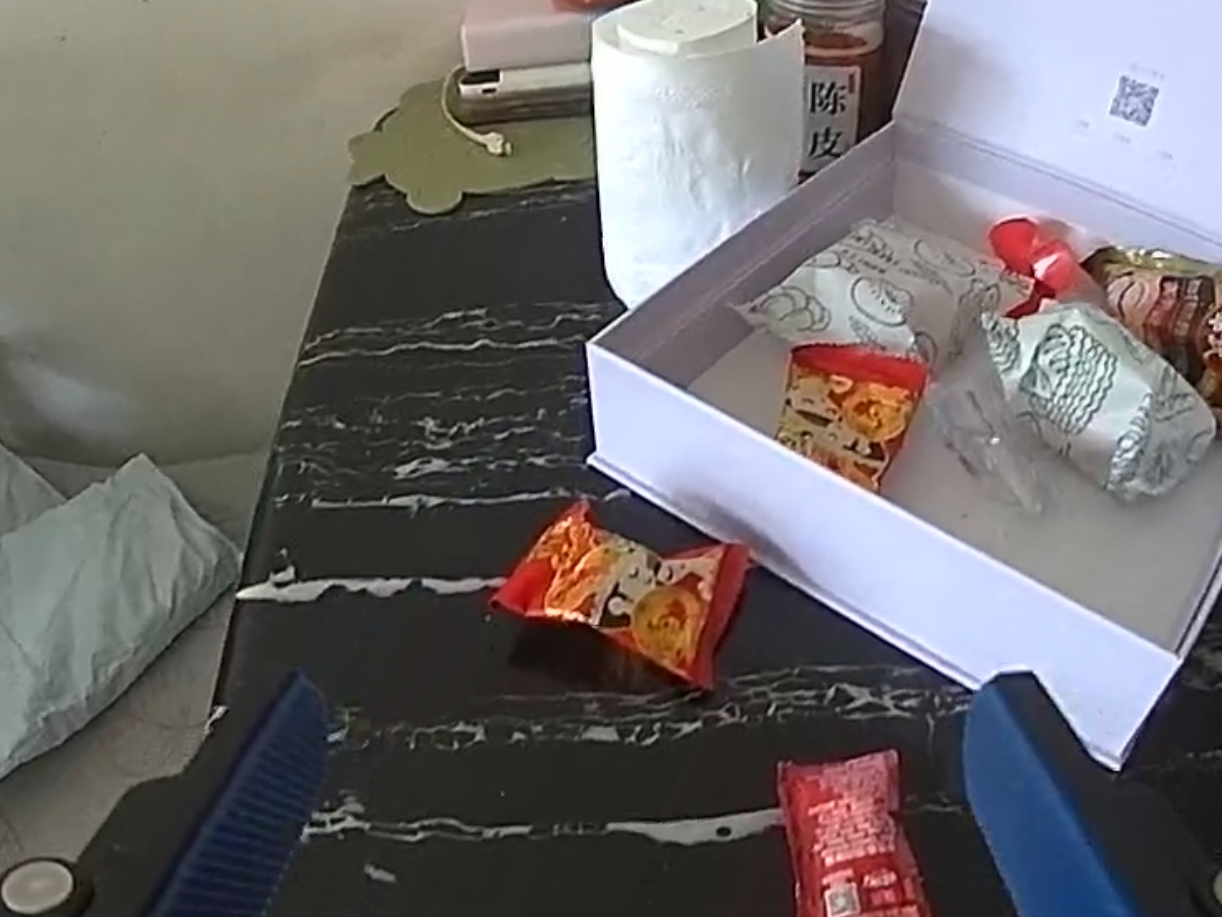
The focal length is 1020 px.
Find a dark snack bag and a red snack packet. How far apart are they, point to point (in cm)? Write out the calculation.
Dark snack bag: pixel (1192, 313), depth ≈ 37.4 cm
Red snack packet: pixel (648, 605), depth ≈ 32.0 cm
Offset in the image plane ≈ 24.4 cm
Depth offset = 37.4 - 32.0 = 5.4 cm
Straight-line distance = sqrt(offset in the image plane^2 + depth offset^2) = sqrt(24.4^2 + 5.4^2) = 25.0 cm
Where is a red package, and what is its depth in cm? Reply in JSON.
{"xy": [860, 904], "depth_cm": 25.4}
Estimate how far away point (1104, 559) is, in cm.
34.3
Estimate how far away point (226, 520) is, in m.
0.765
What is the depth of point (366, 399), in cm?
42.8
